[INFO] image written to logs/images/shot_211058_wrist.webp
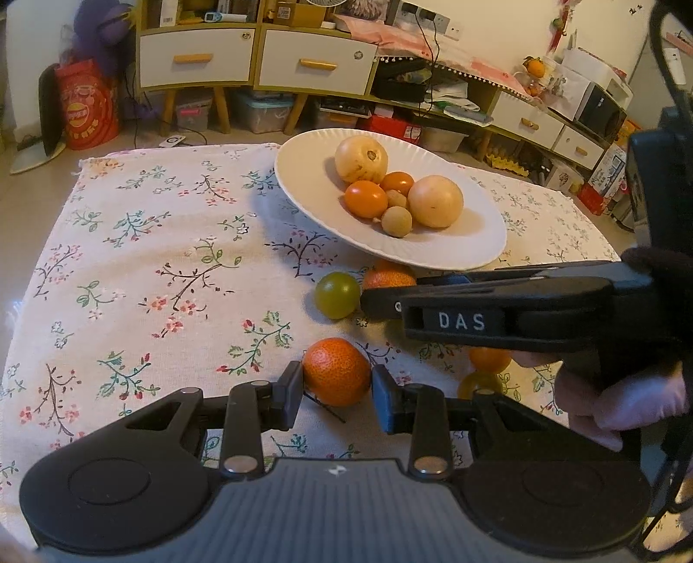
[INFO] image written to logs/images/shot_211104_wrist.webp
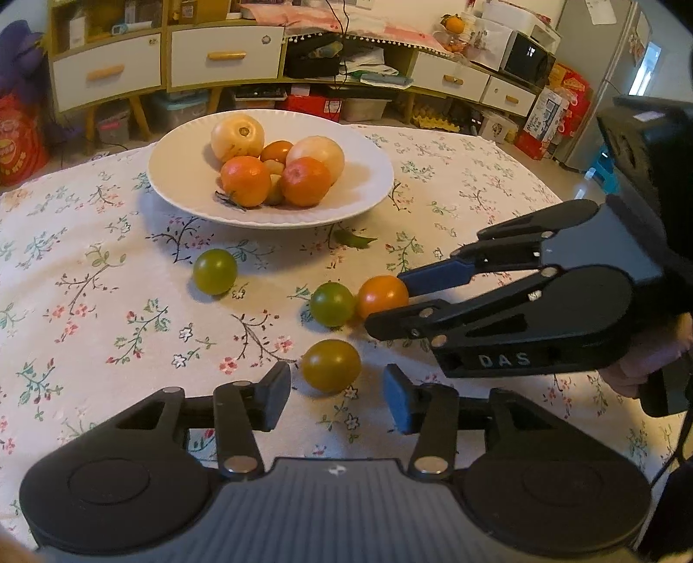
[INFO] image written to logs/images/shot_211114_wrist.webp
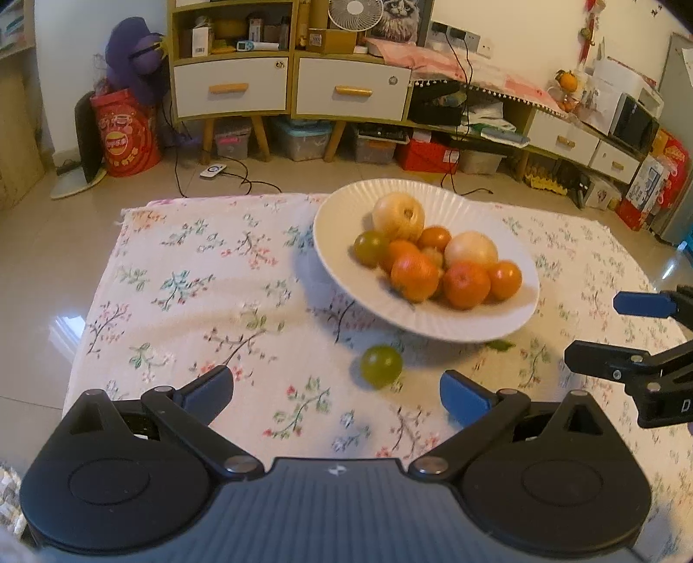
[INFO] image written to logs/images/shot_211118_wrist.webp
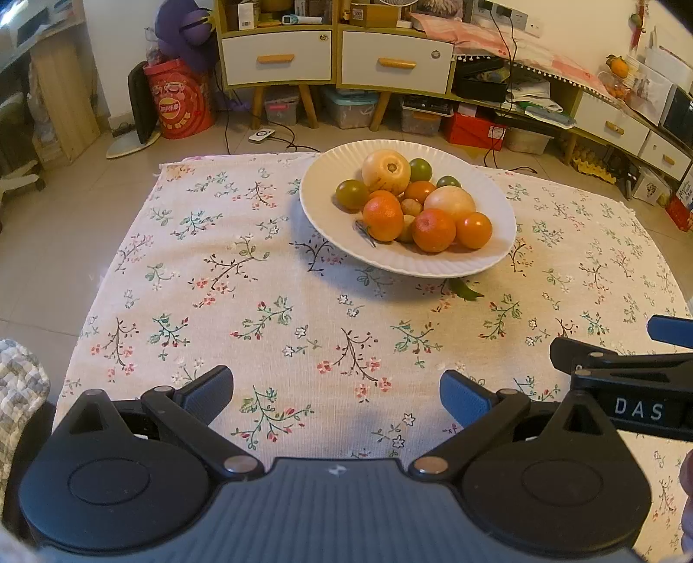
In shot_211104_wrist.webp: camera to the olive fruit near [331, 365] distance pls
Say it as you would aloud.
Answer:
six inches
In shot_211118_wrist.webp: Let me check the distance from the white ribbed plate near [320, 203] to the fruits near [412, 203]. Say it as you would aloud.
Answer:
three inches
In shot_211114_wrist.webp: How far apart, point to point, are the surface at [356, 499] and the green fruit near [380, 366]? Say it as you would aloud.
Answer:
six inches
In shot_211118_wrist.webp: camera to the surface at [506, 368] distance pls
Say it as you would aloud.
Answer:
nine inches
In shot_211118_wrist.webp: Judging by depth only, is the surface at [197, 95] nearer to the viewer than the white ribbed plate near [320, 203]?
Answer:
no
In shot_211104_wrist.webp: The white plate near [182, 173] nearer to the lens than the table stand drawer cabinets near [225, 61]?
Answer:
yes
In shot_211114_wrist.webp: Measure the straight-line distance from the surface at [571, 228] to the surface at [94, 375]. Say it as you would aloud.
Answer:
twenty-five inches
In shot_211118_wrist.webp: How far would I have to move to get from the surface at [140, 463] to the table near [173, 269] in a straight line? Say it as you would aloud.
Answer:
ten inches
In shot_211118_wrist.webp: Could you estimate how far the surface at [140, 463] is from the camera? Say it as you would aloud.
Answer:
two inches
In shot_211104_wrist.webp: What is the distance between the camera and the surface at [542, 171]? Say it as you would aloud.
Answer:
fifty-eight inches
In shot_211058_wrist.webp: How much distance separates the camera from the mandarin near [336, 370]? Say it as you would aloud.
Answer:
six inches
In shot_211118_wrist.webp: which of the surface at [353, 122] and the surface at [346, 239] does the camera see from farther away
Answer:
the surface at [353, 122]
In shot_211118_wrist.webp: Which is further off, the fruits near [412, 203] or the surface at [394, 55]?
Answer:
the surface at [394, 55]
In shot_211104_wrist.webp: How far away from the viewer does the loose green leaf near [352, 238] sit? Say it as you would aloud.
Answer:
ten inches
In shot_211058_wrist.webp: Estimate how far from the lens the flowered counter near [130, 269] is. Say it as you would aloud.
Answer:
seven inches
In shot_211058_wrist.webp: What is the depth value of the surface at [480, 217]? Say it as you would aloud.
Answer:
eleven inches
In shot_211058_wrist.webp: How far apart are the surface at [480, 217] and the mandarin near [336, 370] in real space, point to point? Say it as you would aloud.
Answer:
eight inches
